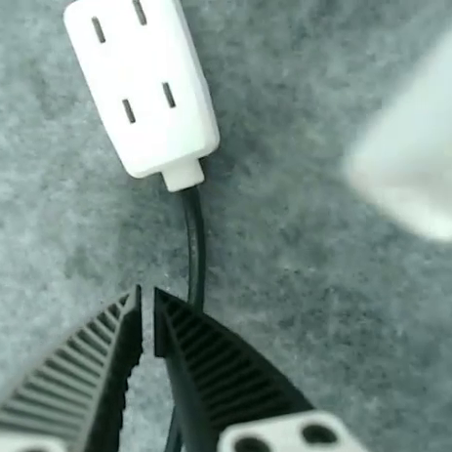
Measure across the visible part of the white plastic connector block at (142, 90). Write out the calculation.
Physical span ≈ 3.0 cm
Edge pixels: (96, 106), (201, 71)
Apparent span = √((201 - 96)² + (106 - 71)²) = 111 px
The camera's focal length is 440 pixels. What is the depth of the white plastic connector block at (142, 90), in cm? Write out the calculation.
Distance = focal length × physical span / apparent span = 440 × 3.0 / 111 = 11.9 cm
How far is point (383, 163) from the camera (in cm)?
13.0
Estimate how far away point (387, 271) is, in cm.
13.1
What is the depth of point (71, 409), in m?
0.082
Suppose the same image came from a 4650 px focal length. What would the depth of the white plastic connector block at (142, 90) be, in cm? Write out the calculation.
Distance = focal length × physical span / apparent span = 4650 × 3.0 / 111 = 125.7 cm
